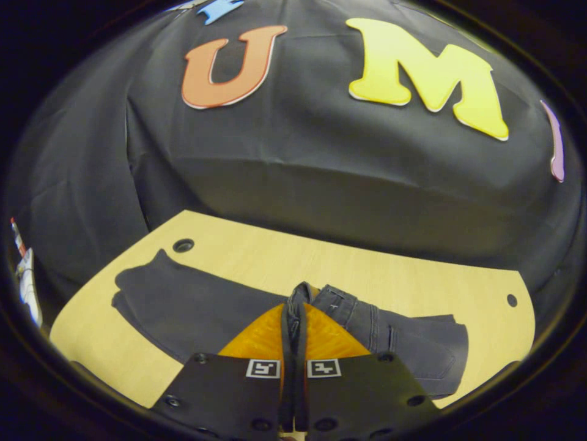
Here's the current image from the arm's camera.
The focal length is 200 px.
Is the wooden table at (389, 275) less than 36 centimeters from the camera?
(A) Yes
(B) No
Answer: B
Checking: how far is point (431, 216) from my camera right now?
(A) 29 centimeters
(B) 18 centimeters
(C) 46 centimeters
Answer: C
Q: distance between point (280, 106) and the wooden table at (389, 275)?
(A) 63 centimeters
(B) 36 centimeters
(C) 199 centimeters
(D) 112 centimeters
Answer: A
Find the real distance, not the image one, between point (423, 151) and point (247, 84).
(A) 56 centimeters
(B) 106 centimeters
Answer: A
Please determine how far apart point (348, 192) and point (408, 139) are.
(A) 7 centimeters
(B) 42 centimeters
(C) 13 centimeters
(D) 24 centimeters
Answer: D
